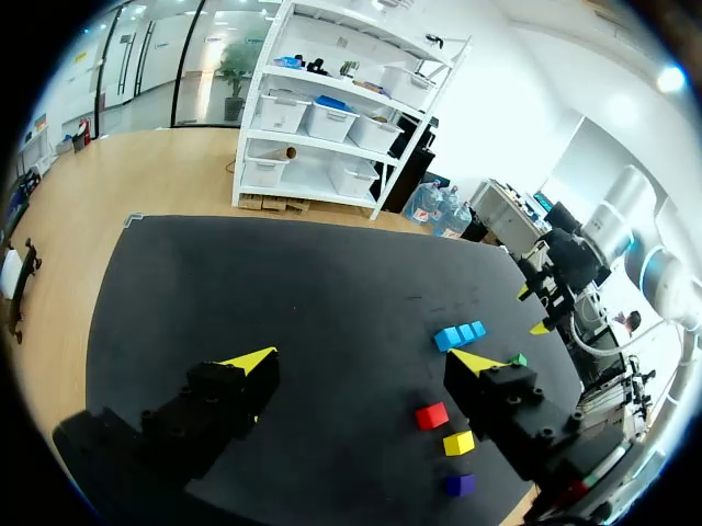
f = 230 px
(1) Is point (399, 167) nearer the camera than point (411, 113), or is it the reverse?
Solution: point (411, 113)
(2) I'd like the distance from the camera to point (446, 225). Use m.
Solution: 2.04
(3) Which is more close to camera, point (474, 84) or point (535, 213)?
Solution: point (474, 84)
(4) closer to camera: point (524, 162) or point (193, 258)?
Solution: point (193, 258)
